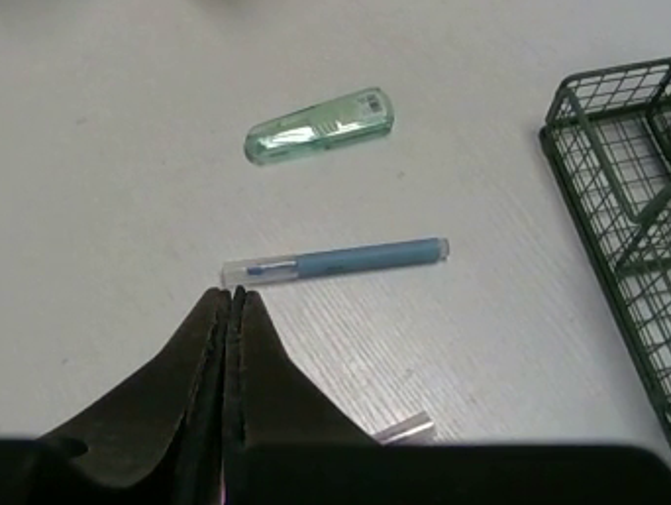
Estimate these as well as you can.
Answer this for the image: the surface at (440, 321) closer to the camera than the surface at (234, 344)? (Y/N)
N

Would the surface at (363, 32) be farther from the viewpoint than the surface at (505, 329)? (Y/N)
Y

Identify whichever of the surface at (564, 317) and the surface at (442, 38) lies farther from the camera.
surface at (442, 38)

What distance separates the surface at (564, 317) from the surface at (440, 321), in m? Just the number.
0.063

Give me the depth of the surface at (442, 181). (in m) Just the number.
0.435

